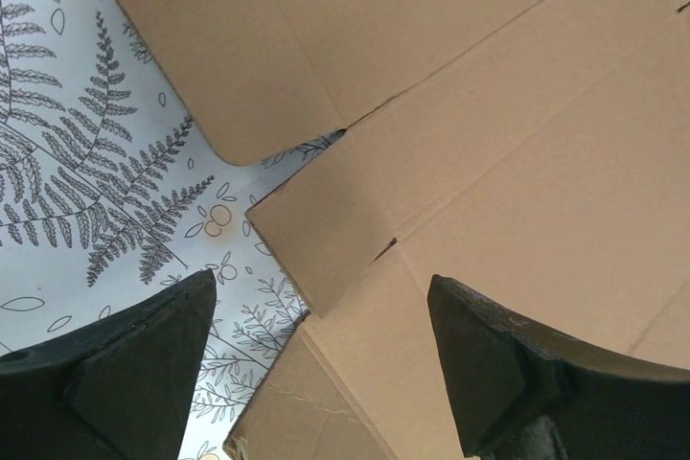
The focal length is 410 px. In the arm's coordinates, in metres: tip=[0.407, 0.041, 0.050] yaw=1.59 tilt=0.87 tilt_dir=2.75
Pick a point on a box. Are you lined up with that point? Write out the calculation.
Box: pixel (521, 176)
Spot straight below the gripper: (301, 276)
Offset right in the picture ≈ 0.136 m
Offset up in the picture ≈ 0.042 m
Picture right, in the arm's axes = (cos(yaw), sin(yaw)) = (cos(1.59), sin(1.59)) = (-0.019, 1.000)
Picture up, in the arm's axes = (-sin(yaw), cos(yaw)) = (-1.000, -0.019)
Move = offset right × picture right + offset up × picture up = 0.136 × (-0.019, 1.000) + 0.042 × (-1.000, -0.019) = (-0.045, 0.135) m
New position = tip + move = (0.407, 0.041) + (-0.045, 0.135) = (0.362, 0.176) m
Length of the move = √((-0.045)² + 0.135²) = 0.142 m
Lined up (within 0.02 m)? 0.142 ≥ 0.02, so no
